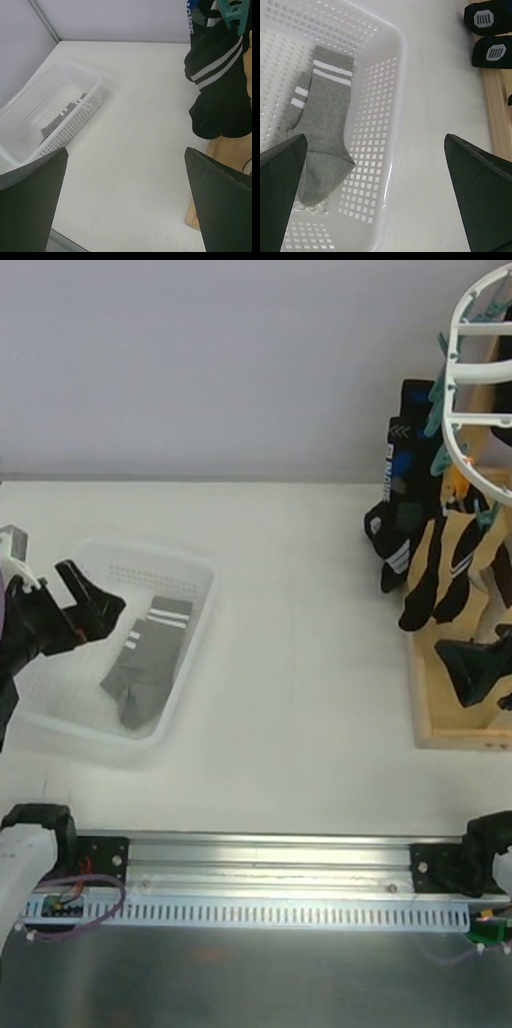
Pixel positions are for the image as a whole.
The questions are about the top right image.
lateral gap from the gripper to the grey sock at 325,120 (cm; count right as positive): -8.1
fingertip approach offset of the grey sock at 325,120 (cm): 14.3
